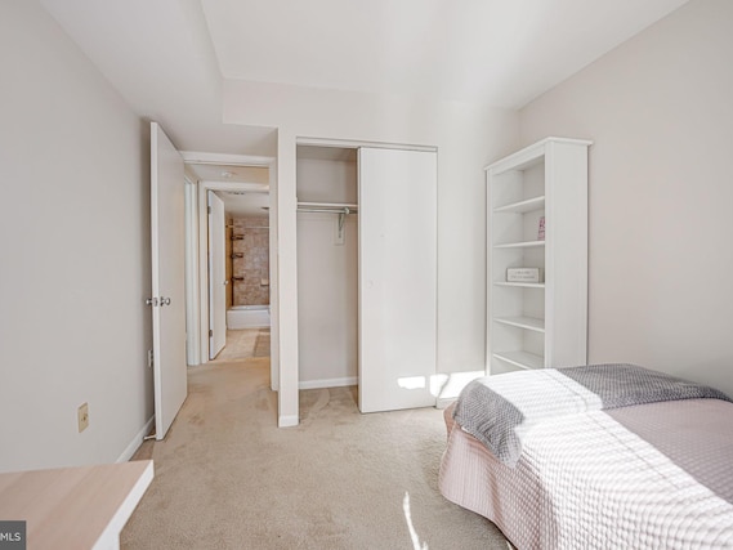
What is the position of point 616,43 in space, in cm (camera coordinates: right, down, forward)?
(147, -137, 206)

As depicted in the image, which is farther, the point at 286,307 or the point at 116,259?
the point at 286,307

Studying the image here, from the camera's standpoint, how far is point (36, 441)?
114cm

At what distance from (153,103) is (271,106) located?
2.43ft

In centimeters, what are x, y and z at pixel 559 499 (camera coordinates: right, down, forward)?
(59, 69, 106)

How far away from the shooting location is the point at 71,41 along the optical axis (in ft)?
4.53

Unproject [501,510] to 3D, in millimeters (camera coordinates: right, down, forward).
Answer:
(512, 901, 1308)

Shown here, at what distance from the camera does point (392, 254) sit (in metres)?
2.68

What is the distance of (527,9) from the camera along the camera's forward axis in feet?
5.82

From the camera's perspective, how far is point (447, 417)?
68.2 inches

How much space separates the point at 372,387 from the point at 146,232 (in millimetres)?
2028

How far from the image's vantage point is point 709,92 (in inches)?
65.7

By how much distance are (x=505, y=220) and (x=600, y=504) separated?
219 cm

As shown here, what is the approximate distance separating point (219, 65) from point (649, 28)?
2.51 meters

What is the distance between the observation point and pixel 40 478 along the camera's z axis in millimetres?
571

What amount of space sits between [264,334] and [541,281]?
4.44 metres

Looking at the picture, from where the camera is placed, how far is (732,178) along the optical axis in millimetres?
1596

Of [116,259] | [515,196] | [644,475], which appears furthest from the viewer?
[515,196]

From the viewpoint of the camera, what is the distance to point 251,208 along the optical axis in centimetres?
611

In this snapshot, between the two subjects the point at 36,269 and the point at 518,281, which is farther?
the point at 518,281

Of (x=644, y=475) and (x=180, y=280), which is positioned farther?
(x=180, y=280)

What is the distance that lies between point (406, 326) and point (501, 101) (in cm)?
199

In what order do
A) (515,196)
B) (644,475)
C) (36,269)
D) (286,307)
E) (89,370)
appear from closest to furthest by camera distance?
1. (644,475)
2. (36,269)
3. (89,370)
4. (286,307)
5. (515,196)
